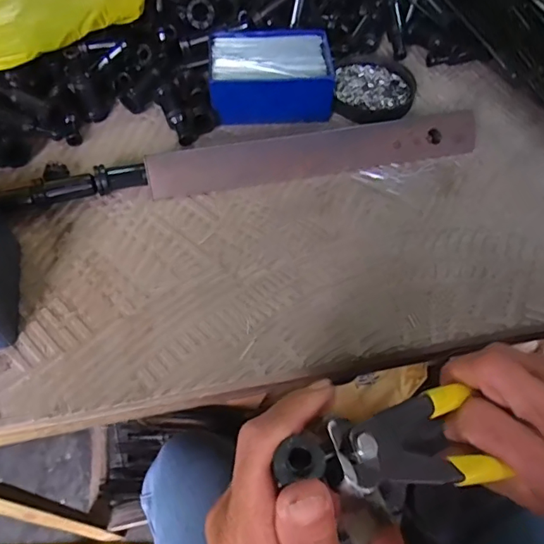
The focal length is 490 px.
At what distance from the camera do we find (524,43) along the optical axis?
0.470m

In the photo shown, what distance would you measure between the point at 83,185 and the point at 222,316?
16.4 cm

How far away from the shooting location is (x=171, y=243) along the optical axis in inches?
15.02

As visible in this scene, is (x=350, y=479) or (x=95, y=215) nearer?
(x=350, y=479)

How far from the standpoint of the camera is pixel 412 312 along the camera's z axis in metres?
0.350

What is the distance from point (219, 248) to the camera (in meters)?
0.381

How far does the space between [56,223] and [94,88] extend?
0.136m

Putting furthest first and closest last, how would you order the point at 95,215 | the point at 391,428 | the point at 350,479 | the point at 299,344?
the point at 95,215 > the point at 299,344 > the point at 391,428 > the point at 350,479

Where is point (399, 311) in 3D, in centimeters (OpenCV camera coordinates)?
(9.1, 2.8, 35.0)

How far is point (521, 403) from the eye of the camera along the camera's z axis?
0.729ft

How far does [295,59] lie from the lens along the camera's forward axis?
1.470 ft

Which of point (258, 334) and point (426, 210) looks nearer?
point (258, 334)

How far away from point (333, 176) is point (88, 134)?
0.227m

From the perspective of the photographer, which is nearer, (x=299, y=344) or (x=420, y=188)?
(x=299, y=344)

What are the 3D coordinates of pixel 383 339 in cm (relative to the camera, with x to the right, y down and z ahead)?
(7.6, 4.6, 33.8)

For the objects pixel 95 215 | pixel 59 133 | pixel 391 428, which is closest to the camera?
pixel 391 428

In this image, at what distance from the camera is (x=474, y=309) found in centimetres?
35.5

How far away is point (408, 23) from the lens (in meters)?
0.518

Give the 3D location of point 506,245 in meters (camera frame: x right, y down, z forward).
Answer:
(0.186, -0.021, 0.390)

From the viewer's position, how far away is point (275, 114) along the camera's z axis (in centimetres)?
44.9

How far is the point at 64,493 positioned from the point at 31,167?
83.9 centimetres

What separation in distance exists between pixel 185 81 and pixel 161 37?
4.4cm

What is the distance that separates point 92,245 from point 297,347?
7.01 inches
